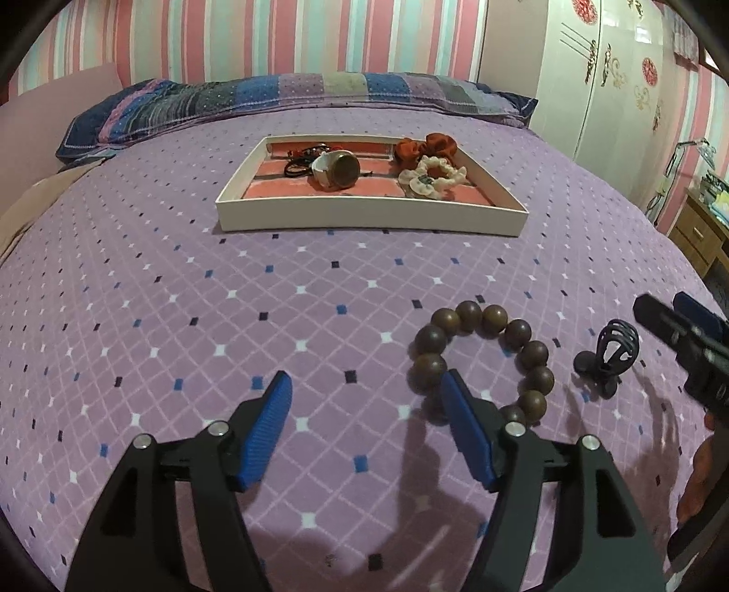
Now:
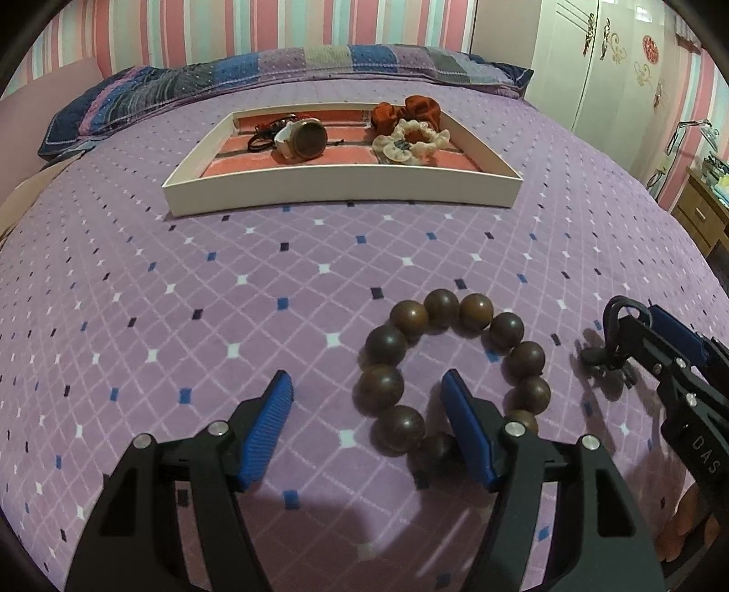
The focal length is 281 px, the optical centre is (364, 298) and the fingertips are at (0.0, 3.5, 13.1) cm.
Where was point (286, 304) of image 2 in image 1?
[345, 310]
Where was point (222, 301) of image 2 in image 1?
[285, 306]
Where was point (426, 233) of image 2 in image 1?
[450, 258]
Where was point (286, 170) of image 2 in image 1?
[329, 198]
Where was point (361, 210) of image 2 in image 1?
[395, 237]
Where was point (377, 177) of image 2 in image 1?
[407, 209]
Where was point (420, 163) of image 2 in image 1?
[441, 196]
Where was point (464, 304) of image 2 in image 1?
[486, 312]
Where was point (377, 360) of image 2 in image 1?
[426, 350]
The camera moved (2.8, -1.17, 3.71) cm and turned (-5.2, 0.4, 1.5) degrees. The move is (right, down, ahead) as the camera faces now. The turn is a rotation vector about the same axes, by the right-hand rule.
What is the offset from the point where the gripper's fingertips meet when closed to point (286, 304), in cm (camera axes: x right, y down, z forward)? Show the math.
Same point in image 1: (345, 310)
Lens distortion: small
With the camera's turn undone = (345, 310) rotated by (5.2, -0.4, -1.5) degrees = (343, 285)
Parallax in x = 343 − 286 = 57 px
Pixels from centre = 343 − 364 = -21 px
Depth = (focal length × move right − pixels from centre × move ahead) ÷ parallax = (281 × 2.8 − (-21) × 3.71) ÷ 57 = (786.8 − (-77.91)) ÷ 57 = 864.71 ÷ 57 = 15.2 cm
Right of the camera = (x − centre x) × depth ÷ focal length = (286 − 364) × 15.2 ÷ 281 = -4.2 cm
Down from the camera = (y − centre y) × depth ÷ focal length = (304 − 298) × 15.2 ÷ 281 = 0.3 cm
Offset = (right, down, depth) − fingertips = (-4.2, 0.3, 15.2) − (0.0, 3.5, 13.1) = (-4.2, -3.2, 2.1) cm
If I closed now, would that point be between the fingertips? no
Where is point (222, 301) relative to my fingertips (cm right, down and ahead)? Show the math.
Same point in image 1: (285, 306)
Lens distortion: too large to triangulate
Depth by eye ≈ 15.0 cm
Right of the camera ≈ -8.4 cm
Down from the camera ≈ 0.2 cm
Offset = (right, down, depth) − fingertips = (-8.4, 0.2, 15.0) − (0.0, 3.5, 13.1) = (-8.4, -3.3, 1.9) cm
If I closed now, would that point be between the fingertips? no
